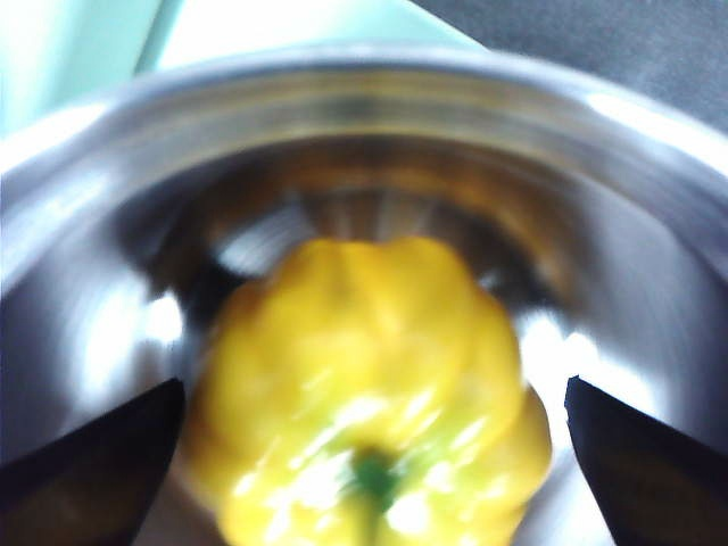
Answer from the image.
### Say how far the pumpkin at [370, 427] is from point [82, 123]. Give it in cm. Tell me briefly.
The vector from the pumpkin at [370, 427] to point [82, 123] has a length of 9.8cm.

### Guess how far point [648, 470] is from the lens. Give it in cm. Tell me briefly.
The distance between the lens and point [648, 470] is 9.0cm.

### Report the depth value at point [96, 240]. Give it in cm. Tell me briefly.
The z-distance from the camera to point [96, 240] is 13.1cm.

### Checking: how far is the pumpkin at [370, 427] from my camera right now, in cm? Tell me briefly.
In camera coordinates, the pumpkin at [370, 427] has a depth of 9.4cm.

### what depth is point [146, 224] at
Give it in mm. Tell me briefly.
Relative to the camera, point [146, 224] sits at a depth of 135mm.

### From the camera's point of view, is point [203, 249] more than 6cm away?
yes

